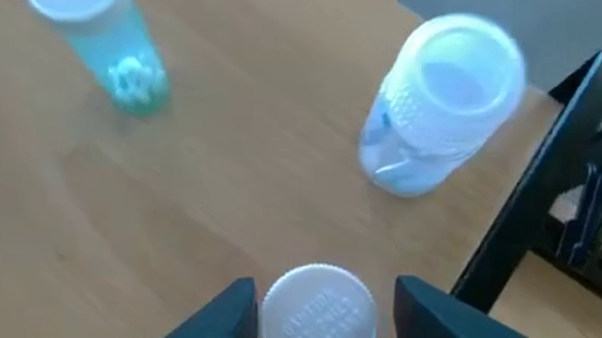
Move the end effector until it points at the teal-pill bottle at pixel column 95, row 18 — how far in each direction, sideways and vertical in metres? Answer in a sentence. Answer: Relative to where the gripper currently aims, the teal-pill bottle at pixel column 95, row 18 lies 0.059 metres left and 0.059 metres up.
Move the end effector until it points at the ribbed white cap at pixel column 442, row 93 — how far in each direction, sideways and vertical in metres? Answer in a sentence. Answer: Relative to where the gripper currently aims, the ribbed white cap at pixel column 442, row 93 lies 0.027 metres right and 0.042 metres up.
Tell me the along-axis distance from the gripper's tips to the ribbed white cap at pixel column 442, row 93. Report lengths in metres. Answer in a sentence. Answer: The forward distance from the fingertips along the gripper's axis to the ribbed white cap at pixel column 442, row 93 is 0.023 metres.
